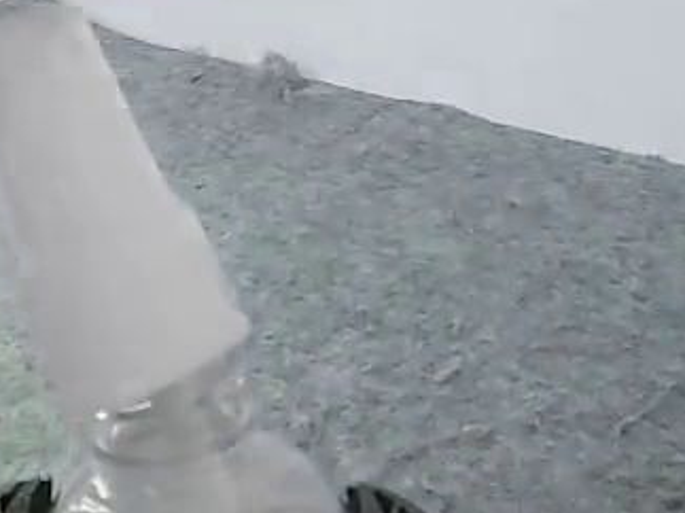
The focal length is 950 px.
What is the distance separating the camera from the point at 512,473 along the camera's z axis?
1.064ft

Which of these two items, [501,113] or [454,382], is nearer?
[454,382]

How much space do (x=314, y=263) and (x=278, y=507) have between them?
0.999ft

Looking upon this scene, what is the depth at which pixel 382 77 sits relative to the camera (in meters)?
0.560

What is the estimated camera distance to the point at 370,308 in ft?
1.307

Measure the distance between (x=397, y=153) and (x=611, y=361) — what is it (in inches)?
7.07

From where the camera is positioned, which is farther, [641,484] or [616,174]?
[616,174]

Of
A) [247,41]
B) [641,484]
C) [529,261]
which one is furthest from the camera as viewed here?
[247,41]

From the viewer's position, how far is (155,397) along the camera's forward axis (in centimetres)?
10.9

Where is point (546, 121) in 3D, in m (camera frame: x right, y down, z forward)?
(0.104, -0.069, 0.514)

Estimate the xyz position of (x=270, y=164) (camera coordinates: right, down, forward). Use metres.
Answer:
(-0.038, -0.048, 0.501)

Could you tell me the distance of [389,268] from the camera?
1.381ft

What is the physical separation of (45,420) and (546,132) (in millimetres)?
303

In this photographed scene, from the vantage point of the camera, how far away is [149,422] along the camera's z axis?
11.2cm

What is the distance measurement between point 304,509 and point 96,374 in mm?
34

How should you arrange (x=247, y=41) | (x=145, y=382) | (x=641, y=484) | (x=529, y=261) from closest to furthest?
(x=145, y=382)
(x=641, y=484)
(x=529, y=261)
(x=247, y=41)

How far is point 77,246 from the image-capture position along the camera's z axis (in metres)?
0.106

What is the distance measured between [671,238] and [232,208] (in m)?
0.198

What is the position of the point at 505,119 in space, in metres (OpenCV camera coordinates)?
(0.086, -0.072, 0.528)

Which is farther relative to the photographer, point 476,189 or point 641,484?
point 476,189

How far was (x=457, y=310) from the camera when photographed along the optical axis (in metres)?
0.396

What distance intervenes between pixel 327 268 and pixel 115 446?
1.019 ft

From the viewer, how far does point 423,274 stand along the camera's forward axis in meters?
0.416
